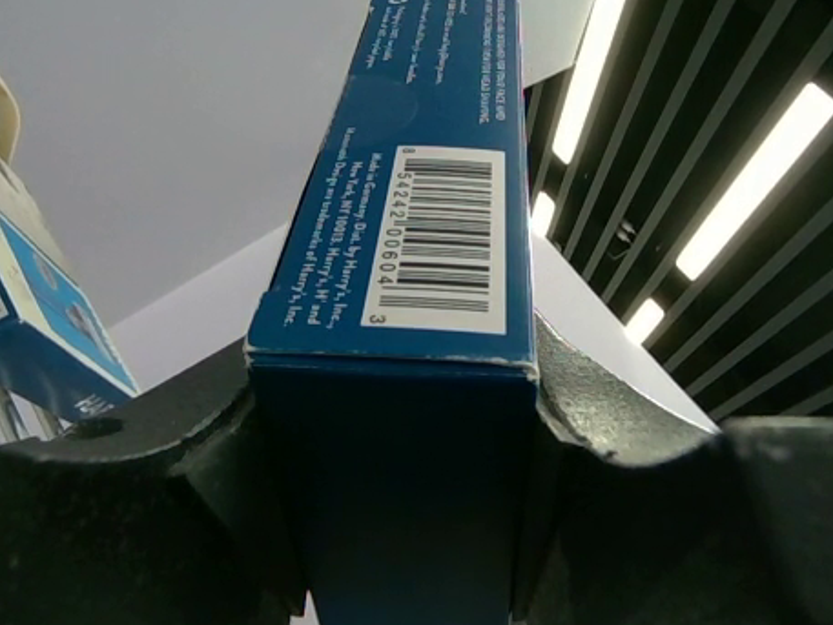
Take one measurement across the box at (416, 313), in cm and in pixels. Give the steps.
Physical size ≈ 3.3 cm
Edge pixels: (255, 315), (530, 312)
Apparent size = √((530 - 255)² + (315 - 312)²) = 275 px
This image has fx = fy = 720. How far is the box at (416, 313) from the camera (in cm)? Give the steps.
Distance = focal length × physical size / apparent size = 720 × 3.3 / 275 = 8.6 cm
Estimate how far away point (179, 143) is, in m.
0.84
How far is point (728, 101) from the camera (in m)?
2.50
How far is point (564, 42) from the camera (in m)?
1.28
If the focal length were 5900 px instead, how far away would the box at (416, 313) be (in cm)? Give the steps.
Distance = focal length × physical size / apparent size = 5900 × 3.3 / 275 = 70.8 cm
